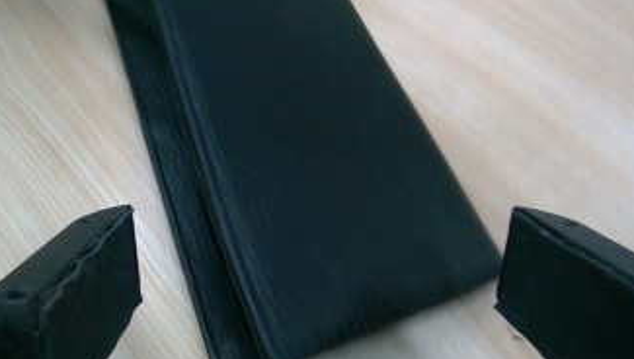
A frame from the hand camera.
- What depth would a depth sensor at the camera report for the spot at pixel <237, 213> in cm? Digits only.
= 12.9
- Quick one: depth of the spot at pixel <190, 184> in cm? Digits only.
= 14.1
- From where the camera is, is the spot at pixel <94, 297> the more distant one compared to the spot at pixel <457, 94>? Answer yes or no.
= No.
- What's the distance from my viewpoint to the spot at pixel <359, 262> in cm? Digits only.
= 12.8
